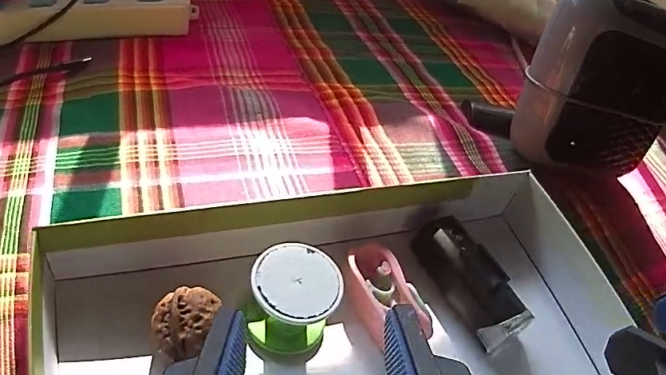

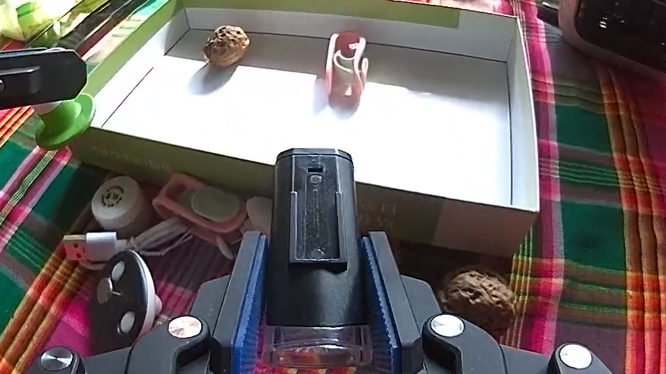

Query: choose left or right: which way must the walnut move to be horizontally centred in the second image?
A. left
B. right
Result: B
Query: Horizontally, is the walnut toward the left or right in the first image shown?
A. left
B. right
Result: A
